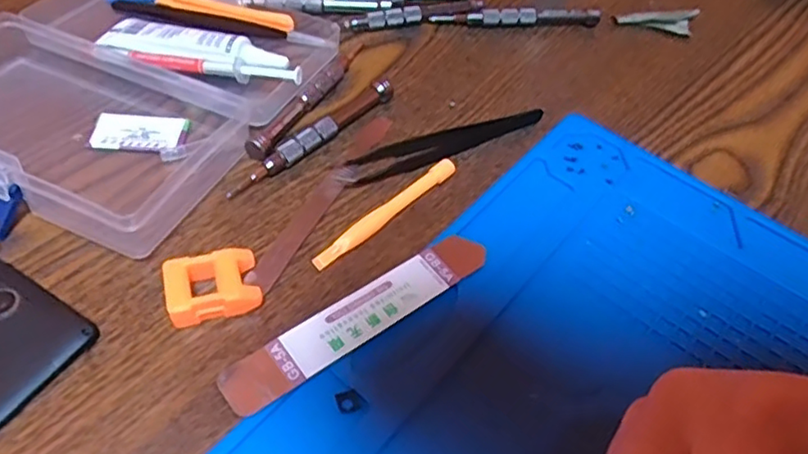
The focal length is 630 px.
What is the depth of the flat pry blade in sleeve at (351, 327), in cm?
24.4
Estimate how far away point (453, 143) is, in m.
0.308
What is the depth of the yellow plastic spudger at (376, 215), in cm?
27.9
